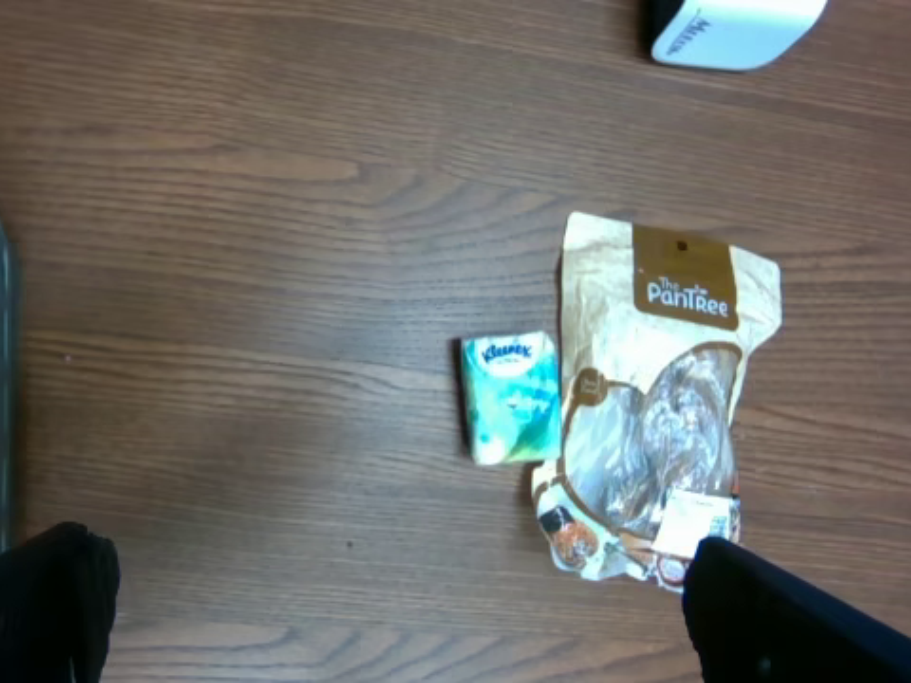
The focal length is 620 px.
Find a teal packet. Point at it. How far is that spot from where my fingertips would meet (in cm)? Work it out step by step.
Where the fingertips would meet: at (389, 561), depth ≈ 9.5 cm
Teal packet: at (511, 363), depth ≈ 36.0 cm
Forward = object depth - fingertip depth = 36.0 - 9.5 = 26.5 cm
Right of the fingertips ≈ 6.9 cm
Down from the fingertips ≈ -2.2 cm
Distance = √(forward² + right² + down²) = √(26.5² + 6.9² + (-2.2)²) = 27.5 cm
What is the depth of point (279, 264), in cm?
37.5
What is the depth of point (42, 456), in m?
0.353
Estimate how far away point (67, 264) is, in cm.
35.7
